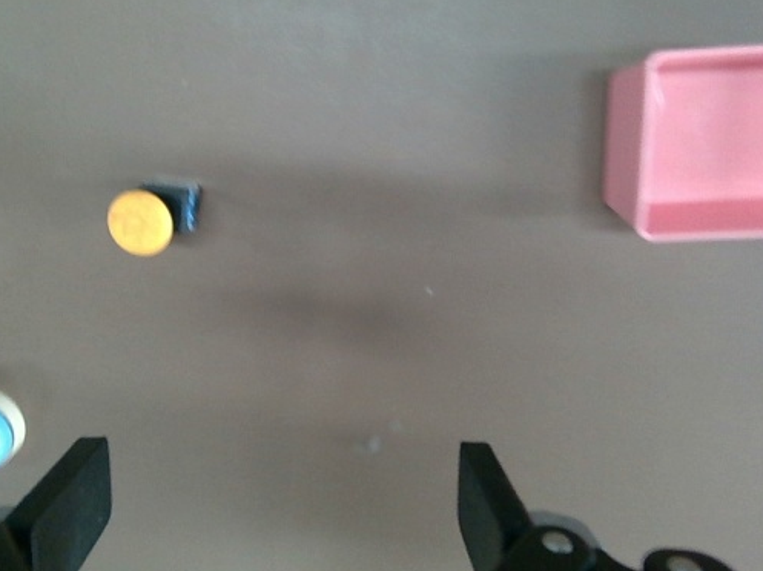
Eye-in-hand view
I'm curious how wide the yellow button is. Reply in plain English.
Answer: Approximately 3.9 cm.
